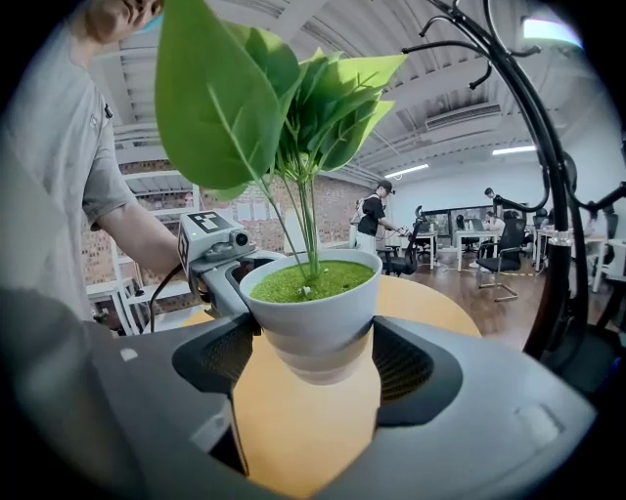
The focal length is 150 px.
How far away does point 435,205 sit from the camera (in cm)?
376.3

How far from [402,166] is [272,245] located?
4955mm

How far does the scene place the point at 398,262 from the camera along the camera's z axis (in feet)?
5.615

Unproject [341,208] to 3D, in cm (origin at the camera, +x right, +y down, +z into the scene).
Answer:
(87.1, -98.3, 380.9)

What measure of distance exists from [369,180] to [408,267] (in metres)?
4.004

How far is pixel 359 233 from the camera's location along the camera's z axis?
6.690 ft

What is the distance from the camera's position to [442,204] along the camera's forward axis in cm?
359.4

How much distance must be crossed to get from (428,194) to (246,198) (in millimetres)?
5198

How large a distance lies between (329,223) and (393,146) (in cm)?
229.1

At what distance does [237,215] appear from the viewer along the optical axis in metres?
2.277

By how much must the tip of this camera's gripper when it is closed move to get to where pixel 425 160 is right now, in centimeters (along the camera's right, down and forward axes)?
(372.5, -275.6, 349.4)

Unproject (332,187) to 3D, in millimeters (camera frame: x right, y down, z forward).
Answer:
(591, -1500, 3620)

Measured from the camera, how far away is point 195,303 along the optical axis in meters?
1.778

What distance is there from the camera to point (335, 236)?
360.5 cm

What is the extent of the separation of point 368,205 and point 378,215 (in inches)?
7.55

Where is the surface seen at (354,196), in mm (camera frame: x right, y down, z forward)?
(1368, -1466, 4221)

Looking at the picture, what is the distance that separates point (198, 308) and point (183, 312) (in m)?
0.225

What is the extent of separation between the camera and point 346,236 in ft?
12.761

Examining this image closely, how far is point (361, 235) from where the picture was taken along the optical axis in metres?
2.021
